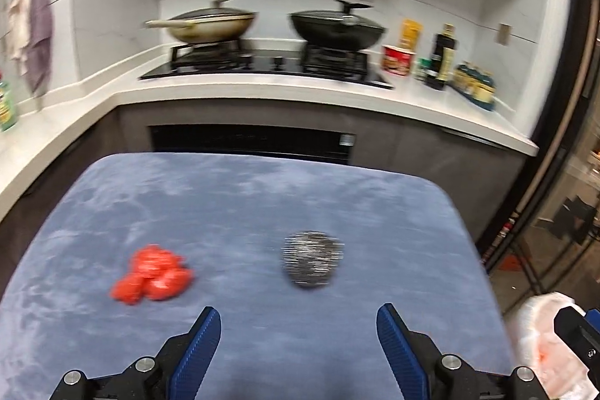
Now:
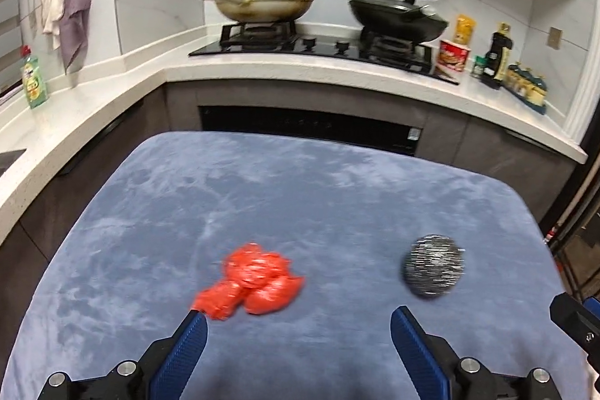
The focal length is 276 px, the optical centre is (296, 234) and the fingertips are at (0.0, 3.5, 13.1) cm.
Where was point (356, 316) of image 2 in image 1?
[237, 303]
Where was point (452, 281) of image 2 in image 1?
[321, 272]
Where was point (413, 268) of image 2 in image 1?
[286, 261]
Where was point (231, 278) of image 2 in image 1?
[134, 270]
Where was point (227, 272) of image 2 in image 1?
[133, 266]
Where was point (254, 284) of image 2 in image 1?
[149, 274]
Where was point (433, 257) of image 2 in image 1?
[302, 250]
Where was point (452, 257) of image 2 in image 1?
[322, 250]
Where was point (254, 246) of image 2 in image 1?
[154, 246]
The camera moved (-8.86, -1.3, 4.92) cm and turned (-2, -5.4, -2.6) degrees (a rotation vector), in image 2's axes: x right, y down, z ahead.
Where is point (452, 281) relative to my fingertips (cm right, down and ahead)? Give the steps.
Same point in image 1: (321, 272)
Lens distortion: too large to triangulate
Estimated depth: about 21.7 cm
Right of the camera: about 13.9 cm
Down from the camera: about 4.2 cm
Offset = (right, down, depth) - fingertips = (13.9, 4.2, 21.7) - (0.0, 3.5, 13.1) = (13.9, 0.7, 8.6) cm
Would the fingertips close on that exact spot? no
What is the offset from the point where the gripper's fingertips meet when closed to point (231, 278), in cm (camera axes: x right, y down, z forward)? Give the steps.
Same point in image 1: (134, 270)
Lens distortion: too large to triangulate
Estimated depth: about 20.7 cm
Right of the camera = (x - centre x) * depth / focal length = (231 - 296) * 20.7 / 276 = -4.9 cm
Down from the camera = (y - centre y) * depth / focal length = (278 - 234) * 20.7 / 276 = 3.3 cm
Offset = (right, down, depth) - fingertips = (-4.9, 3.3, 20.7) - (0.0, 3.5, 13.1) = (-4.9, -0.2, 7.6) cm
Would the fingertips close on that exact spot? no
